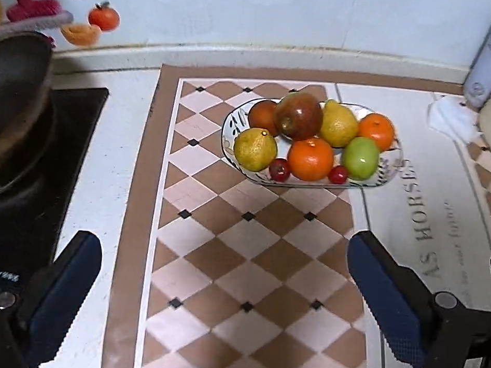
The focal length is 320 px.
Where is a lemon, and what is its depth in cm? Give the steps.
Pixel: (256, 149)
Opposite edges: (236, 159), (274, 139)
Apparent span = √((274 − 236)² + (159 − 139)²) = 43 px
Actual span ≈ 5.7 cm
Distance from the camera = focal length × actual span ÷ apparent span = 320 × 5.7 ÷ 43 = 42.4 cm
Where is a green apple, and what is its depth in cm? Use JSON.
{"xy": [360, 156], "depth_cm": 40.0}
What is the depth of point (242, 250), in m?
0.385
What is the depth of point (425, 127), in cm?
50.5
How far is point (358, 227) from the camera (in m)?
0.398
